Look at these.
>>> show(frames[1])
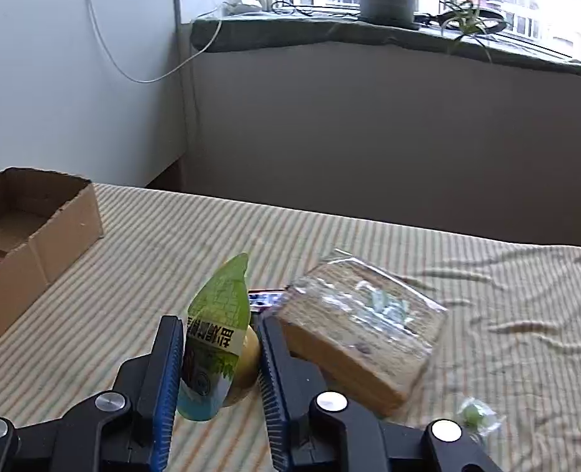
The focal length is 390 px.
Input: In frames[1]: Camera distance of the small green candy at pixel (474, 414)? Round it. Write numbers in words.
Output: twenty-three centimetres
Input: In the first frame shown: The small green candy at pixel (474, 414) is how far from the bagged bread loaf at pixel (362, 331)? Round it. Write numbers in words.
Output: eleven centimetres
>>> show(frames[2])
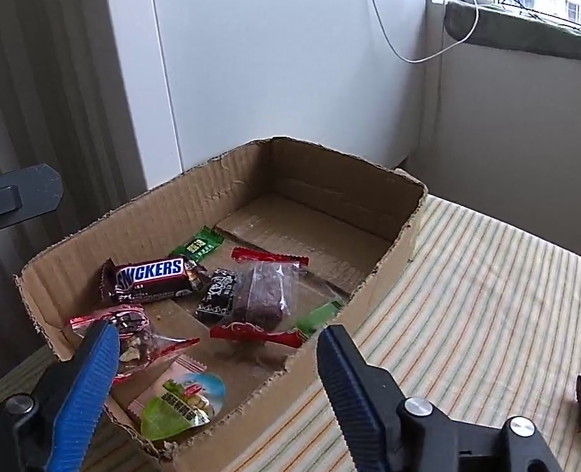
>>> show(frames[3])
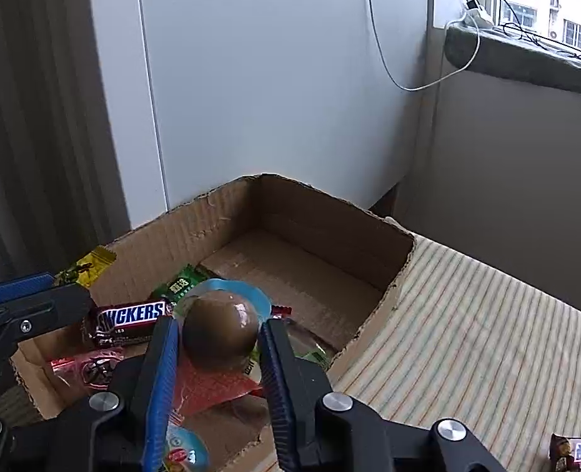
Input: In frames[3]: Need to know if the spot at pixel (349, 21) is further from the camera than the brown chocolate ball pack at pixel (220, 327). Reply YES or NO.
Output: YES
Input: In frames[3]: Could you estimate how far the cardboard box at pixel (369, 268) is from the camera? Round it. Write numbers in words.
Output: thirty-one centimetres
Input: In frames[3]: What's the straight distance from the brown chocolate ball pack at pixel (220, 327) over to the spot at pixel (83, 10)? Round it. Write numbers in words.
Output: twenty centimetres
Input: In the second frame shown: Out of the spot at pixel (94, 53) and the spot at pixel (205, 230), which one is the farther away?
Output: the spot at pixel (205, 230)
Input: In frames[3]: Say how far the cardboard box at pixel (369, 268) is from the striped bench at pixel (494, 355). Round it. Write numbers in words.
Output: thirteen centimetres
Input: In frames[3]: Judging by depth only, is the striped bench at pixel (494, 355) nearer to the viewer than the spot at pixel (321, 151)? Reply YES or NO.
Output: YES
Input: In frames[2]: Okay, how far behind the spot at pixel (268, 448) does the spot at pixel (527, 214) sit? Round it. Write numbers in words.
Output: fifty-one centimetres
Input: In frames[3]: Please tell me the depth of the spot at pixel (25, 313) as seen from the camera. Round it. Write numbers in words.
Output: twelve centimetres
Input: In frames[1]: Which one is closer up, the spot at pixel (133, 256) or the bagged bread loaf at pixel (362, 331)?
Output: the bagged bread loaf at pixel (362, 331)
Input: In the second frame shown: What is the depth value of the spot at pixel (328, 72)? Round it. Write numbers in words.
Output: forty-three centimetres
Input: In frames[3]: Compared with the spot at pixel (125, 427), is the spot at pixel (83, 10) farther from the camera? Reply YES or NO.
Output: YES
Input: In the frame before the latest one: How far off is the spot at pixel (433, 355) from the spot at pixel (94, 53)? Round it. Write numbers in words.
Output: thirty-one centimetres
